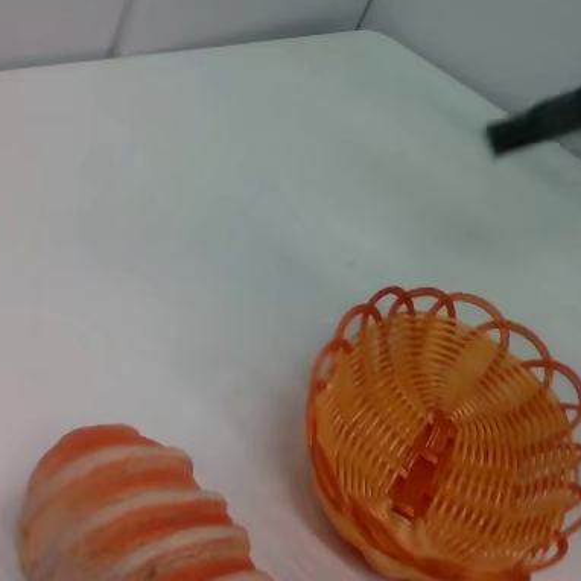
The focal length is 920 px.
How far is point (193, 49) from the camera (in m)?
0.703
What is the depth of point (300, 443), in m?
0.392
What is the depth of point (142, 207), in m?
0.487
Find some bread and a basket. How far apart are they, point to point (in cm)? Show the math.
Bread: pixel (131, 514), depth ≈ 27.0 cm
Basket: pixel (505, 411), depth ≈ 42.8 cm
Gap in the image plane ≈ 13.4 cm
Depth gap = 42.8 − 27.0 = 15.8 cm
Straight-line distance = √(gap in the image plane² + depth gap²) = √(13.4² + 15.8²) = 20.7 cm
